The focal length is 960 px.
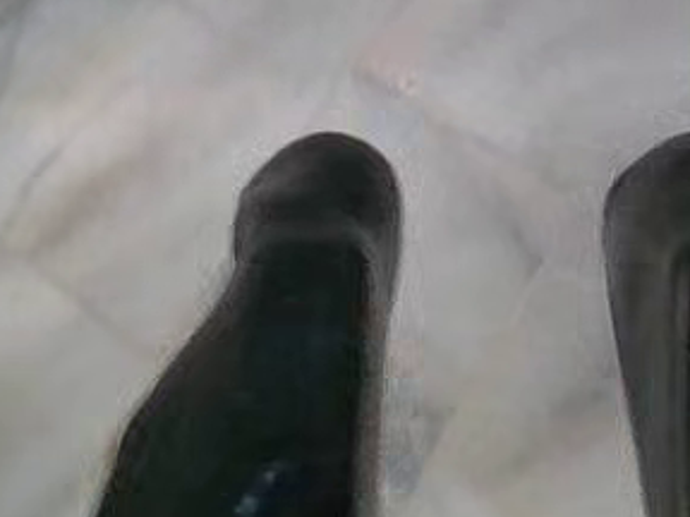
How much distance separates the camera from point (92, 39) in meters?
0.951

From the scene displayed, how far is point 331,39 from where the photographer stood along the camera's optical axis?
867mm

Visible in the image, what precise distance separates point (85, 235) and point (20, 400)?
0.563 feet

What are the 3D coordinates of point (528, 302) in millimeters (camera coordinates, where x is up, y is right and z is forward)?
(-36, 153, 796)

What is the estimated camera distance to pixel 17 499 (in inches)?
38.25

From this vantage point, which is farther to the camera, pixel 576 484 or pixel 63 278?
pixel 63 278

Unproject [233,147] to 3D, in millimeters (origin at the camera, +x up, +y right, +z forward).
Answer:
(105, -102, 896)

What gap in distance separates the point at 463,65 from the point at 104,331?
421 mm

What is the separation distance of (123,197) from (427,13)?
34.0 cm

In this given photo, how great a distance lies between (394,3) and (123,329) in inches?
15.57

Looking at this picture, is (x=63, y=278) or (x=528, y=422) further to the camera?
(x=63, y=278)

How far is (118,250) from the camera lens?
0.934 meters

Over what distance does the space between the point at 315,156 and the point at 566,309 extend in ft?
2.335

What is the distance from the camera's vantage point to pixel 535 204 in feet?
2.615

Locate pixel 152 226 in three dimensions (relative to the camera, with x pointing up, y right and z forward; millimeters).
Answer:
(33, -180, 923)

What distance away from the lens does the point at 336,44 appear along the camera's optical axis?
0.865 m

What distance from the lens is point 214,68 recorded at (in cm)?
90.5

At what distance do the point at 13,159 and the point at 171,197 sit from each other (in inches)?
7.20

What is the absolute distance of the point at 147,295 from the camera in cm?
92.3

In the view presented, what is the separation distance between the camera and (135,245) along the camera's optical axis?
36.54 inches
